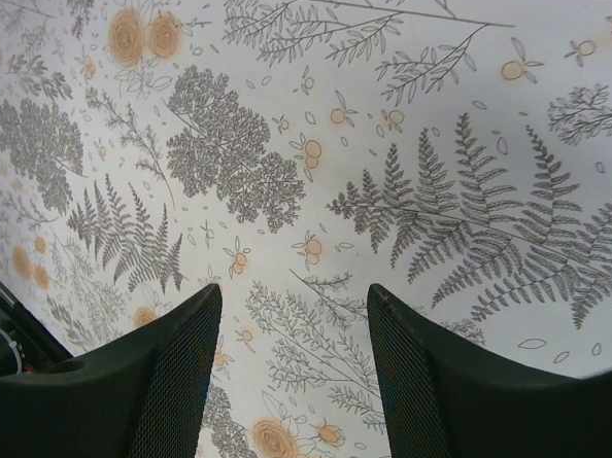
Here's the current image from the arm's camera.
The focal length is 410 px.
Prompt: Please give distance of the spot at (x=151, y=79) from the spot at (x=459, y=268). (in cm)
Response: Looks like 24.8 centimeters.

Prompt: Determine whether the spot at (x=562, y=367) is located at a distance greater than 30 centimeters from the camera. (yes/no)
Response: no

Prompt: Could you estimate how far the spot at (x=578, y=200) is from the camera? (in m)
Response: 0.182 meters or so.

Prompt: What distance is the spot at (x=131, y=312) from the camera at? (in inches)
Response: Close to 14.3 inches.

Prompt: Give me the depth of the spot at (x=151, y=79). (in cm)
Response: Estimated at 29.6 centimeters.

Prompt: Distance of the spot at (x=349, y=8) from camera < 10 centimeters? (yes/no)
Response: no

